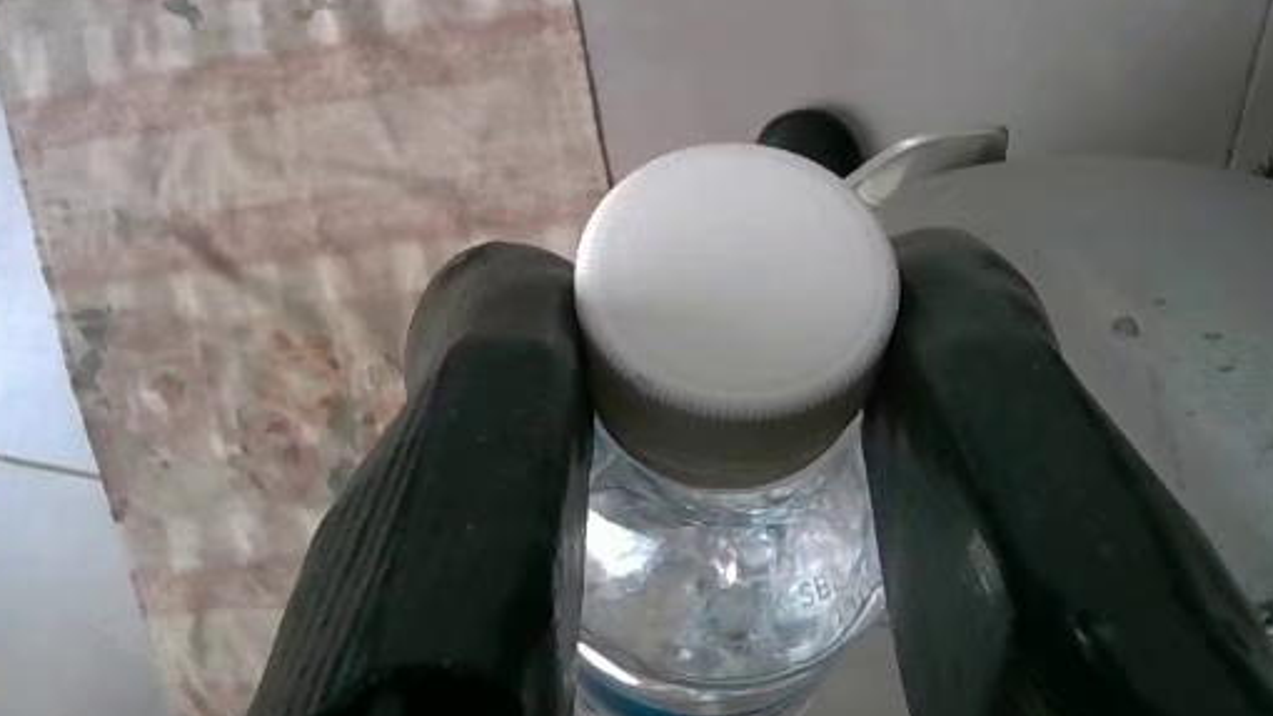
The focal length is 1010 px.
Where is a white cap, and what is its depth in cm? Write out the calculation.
Location: (737, 288)
Edge pixels: (737, 145), (737, 487)
Size in the image = 487 - 145 = 342 px
True size ≈ 3.0 cm
Distance = focal length · true size / size in the image = 1010 · 3.0 / 342 = 8.9 cm
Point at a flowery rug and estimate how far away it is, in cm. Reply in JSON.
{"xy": [288, 51], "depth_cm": 66.5}
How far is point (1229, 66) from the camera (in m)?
0.593
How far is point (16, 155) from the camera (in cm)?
70.1
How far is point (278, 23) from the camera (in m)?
0.662
